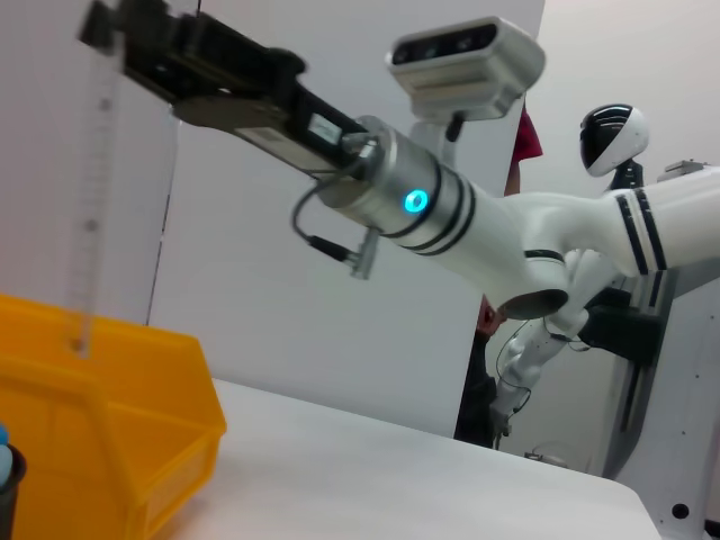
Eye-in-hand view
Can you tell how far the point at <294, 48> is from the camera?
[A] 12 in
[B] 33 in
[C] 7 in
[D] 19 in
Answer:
B
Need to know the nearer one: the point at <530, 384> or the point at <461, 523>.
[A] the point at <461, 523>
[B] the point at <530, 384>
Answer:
A
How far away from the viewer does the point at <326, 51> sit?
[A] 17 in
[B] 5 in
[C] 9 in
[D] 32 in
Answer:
D
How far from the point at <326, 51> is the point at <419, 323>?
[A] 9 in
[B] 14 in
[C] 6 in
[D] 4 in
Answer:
B
